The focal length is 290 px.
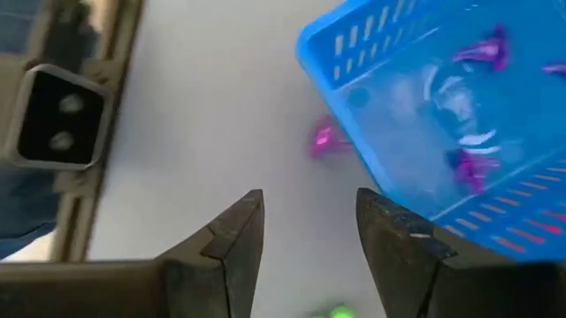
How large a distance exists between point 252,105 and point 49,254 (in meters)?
0.15

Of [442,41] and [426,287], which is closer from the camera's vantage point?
[426,287]

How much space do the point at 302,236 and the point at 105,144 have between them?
124mm

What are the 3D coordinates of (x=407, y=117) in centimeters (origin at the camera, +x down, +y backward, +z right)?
(-2.1, -15.1, 6.6)

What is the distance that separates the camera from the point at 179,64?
0.17m

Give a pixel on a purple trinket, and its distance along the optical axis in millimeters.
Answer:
[322,140], 156 millimeters

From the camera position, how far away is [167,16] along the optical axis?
0.552 feet

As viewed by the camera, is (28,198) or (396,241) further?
(28,198)

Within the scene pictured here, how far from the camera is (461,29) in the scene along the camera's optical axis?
0.15 m

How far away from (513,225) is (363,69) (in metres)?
0.10

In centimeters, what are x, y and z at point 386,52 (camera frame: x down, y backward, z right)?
(-5.4, -14.7, 5.4)

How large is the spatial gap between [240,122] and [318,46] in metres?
0.07

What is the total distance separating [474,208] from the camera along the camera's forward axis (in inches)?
5.43

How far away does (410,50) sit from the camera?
154 millimetres

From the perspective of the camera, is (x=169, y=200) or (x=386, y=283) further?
(x=169, y=200)

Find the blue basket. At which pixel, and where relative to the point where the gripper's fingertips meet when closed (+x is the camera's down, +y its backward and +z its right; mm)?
(424, 115), offset (-41, -41, 65)

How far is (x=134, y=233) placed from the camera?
163mm

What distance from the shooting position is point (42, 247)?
0.17 metres

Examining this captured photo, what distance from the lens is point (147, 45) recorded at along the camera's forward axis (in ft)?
0.55
